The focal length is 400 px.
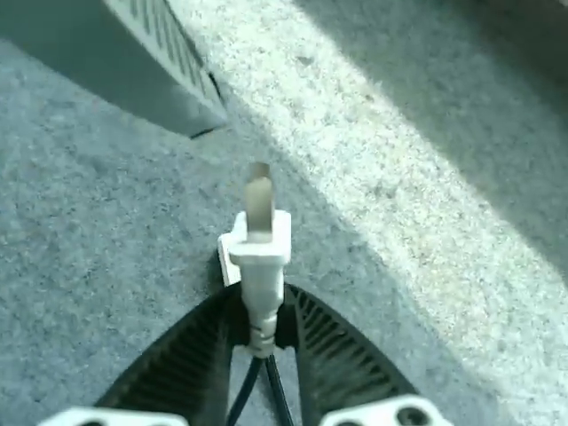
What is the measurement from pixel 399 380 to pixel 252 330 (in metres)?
0.05

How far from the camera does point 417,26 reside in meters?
0.30

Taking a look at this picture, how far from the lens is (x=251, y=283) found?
0.10 meters

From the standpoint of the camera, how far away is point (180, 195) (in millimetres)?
227

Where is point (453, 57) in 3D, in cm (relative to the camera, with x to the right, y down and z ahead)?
(11.9, -11.6, 29.9)

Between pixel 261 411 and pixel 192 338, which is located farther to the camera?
pixel 261 411

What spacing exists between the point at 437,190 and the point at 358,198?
55 millimetres

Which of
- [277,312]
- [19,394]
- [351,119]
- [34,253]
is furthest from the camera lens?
[351,119]

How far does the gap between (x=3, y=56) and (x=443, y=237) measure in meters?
0.29

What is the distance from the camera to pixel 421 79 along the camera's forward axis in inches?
11.28

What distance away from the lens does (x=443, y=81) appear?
0.951ft

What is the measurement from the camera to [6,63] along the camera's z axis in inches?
9.16

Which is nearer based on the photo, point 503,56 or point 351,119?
point 351,119

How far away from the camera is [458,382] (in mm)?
224

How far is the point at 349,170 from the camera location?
253 mm

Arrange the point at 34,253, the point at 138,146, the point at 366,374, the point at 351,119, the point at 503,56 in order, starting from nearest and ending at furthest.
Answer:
1. the point at 366,374
2. the point at 34,253
3. the point at 138,146
4. the point at 351,119
5. the point at 503,56

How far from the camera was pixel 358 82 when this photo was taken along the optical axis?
10.83 inches

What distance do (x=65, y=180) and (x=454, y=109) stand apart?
253 millimetres

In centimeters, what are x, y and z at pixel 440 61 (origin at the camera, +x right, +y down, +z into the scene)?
(10.8, -11.1, 29.5)

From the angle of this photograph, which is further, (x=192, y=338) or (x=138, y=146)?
(x=138, y=146)

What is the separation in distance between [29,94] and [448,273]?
0.27 meters

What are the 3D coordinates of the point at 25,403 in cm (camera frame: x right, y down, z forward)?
(-12.3, 8.7, 18.3)

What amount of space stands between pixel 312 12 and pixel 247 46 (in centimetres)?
5.8
